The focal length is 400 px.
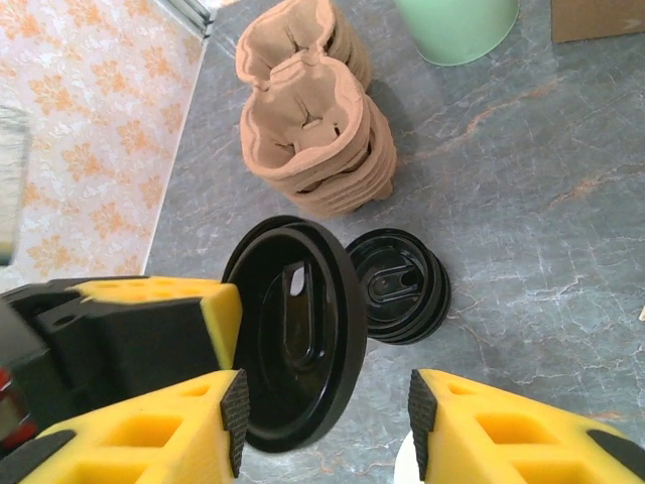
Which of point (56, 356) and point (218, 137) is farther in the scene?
point (218, 137)

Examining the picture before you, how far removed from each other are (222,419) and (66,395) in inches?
2.53

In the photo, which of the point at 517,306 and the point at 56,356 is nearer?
the point at 56,356

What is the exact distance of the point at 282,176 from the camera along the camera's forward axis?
0.307 metres

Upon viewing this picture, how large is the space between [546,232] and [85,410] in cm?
32.6

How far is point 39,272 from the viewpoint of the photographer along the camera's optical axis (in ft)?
1.774

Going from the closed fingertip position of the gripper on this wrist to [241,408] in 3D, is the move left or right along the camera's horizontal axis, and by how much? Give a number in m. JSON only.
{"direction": "left", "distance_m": 0.020}

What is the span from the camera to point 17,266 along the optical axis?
51.9 centimetres

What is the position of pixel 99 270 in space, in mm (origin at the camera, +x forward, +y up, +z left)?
(609, -50, 354)

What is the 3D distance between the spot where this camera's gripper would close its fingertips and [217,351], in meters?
0.069

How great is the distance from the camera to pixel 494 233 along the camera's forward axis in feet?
1.109

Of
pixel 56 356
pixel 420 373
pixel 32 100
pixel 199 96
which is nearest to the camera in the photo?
pixel 420 373

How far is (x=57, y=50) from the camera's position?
0.549 meters

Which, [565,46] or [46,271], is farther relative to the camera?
[46,271]

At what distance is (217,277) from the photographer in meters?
0.499

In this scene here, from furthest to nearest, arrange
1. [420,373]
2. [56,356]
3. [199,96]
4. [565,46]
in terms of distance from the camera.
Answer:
[199,96]
[565,46]
[56,356]
[420,373]

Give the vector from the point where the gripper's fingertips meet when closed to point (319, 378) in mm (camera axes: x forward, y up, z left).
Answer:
(57, -18, 3)

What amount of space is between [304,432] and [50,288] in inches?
4.20

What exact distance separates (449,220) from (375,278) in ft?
0.307

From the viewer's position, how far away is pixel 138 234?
2.169ft

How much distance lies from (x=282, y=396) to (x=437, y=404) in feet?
0.324

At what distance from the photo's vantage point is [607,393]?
0.271 meters

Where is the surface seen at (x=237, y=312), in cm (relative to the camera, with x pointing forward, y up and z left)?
(16.9, -3.1, 3.8)

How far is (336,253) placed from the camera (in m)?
0.142

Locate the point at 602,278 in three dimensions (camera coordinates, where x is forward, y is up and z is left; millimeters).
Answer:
(289, -30, -204)

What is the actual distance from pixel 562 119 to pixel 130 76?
62.6cm

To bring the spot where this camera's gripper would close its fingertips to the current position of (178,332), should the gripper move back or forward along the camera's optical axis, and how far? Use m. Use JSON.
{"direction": "forward", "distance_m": 0.044}
